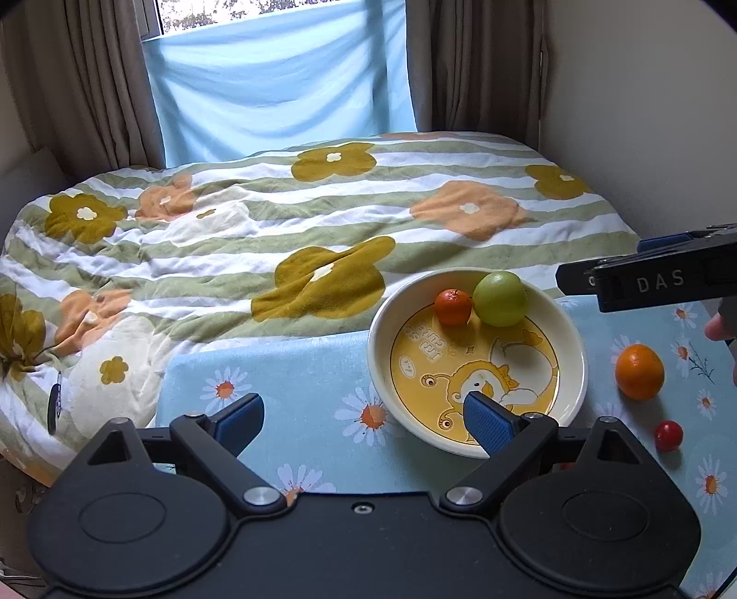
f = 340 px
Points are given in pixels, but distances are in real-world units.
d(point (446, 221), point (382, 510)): 77 centimetres.
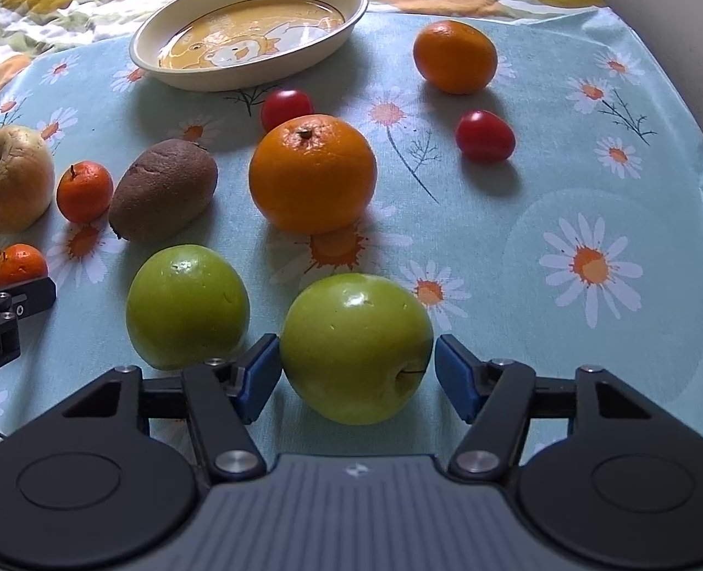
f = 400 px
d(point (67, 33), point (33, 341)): 107 centimetres.
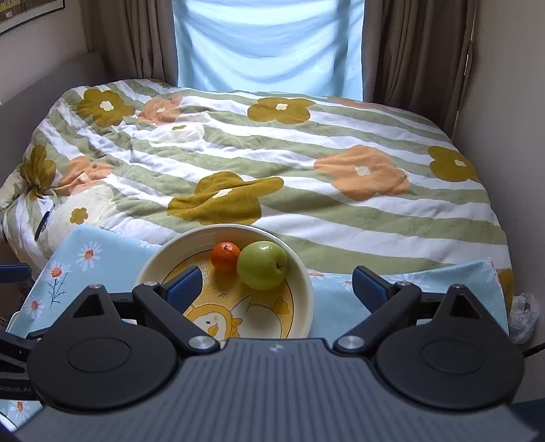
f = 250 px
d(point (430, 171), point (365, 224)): 37 centimetres.
